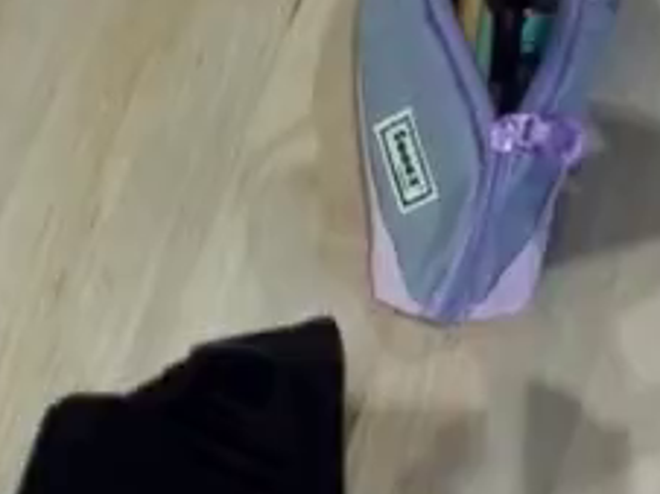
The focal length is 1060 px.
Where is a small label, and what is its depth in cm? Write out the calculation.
Location: (410, 171)
Opposite edges: (391, 116), (419, 205)
Size in pixels = √((419 - 391)² + (205 - 116)²) = 93 px
Real size ≈ 3.8 cm
Depth = focal length · real size / size in pixels = 1060 · 3.8 / 93 = 43.3 cm
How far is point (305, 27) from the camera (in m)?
0.508
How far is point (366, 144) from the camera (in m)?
0.454
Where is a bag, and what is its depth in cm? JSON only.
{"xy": [468, 165], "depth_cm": 40.8}
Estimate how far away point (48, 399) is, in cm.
46.9
